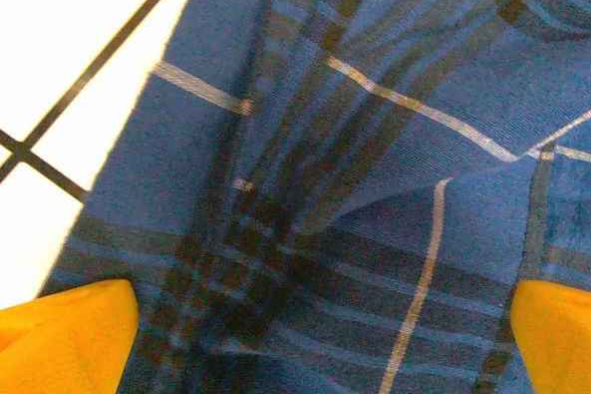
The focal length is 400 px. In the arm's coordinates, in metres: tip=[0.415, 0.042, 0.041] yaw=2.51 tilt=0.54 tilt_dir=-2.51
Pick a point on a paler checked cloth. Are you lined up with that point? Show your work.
Paler checked cloth: at (366, 144)
Spot straight below the gripper: (313, 285)
Offset right in the image ≈ 0.013 m
Offset up in the image ≈ 0.038 m
Image right, in the arm's axes = (cos(yaw), sin(yaw)) = (cos(2.51), sin(2.51)) = (-0.807, 0.590)
Image up, in the arm's axes = (-sin(yaw), cos(yaw)) = (-0.590, -0.807)
Move = offset right × image right + offset up × image up = 0.013 × (-0.807, 0.590) + 0.038 × (-0.590, -0.807) = (-0.033, -0.023) m
Goal = tip + move = (0.415, 0.042) + (-0.033, -0.023) = (0.382, 0.019) m
Distance to move = √((-0.033)² + (-0.023)²) = 0.040 m
Lined up (within 0.02 m)? 0.040 ≥ 0.02, so no
